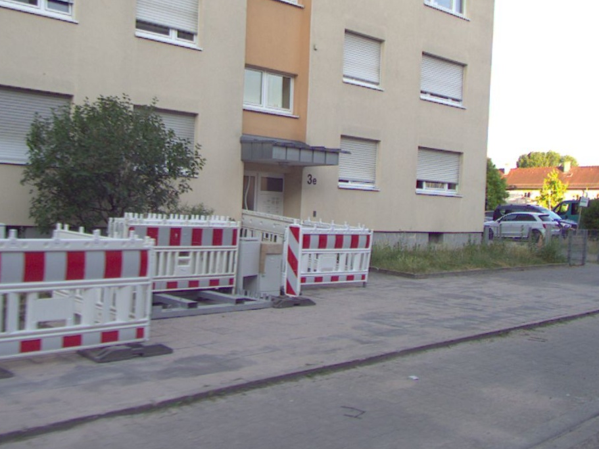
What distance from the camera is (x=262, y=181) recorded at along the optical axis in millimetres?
17900

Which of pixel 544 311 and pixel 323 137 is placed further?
pixel 323 137

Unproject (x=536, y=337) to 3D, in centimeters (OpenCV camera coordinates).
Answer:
(294, 138, 880)

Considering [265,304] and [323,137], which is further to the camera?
[323,137]

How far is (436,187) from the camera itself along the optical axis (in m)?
21.3

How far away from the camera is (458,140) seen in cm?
2175

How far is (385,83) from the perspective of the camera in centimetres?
1907

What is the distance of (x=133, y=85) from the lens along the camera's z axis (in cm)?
1326

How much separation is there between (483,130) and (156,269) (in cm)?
1836

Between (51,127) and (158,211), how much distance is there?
3698mm

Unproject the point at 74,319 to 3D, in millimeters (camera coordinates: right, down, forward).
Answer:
(-2678, 1092, 7505)

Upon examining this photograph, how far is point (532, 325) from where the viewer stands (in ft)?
31.4

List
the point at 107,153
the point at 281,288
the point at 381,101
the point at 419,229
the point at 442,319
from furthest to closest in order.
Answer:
the point at 419,229
the point at 381,101
the point at 281,288
the point at 107,153
the point at 442,319

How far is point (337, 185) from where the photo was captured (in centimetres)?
1783

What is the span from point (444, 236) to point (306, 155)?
7.91m

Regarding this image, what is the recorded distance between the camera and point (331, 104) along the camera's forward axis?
57.5 ft

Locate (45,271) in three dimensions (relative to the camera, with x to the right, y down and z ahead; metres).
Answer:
(-2.16, 0.39, 5.31)

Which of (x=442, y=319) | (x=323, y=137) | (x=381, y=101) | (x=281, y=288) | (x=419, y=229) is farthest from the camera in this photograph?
(x=419, y=229)

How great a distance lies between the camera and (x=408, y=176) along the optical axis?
2001cm

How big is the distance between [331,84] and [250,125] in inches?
109

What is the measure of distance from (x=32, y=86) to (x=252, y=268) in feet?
18.0

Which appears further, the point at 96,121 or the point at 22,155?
the point at 22,155

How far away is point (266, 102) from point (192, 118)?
13.1ft
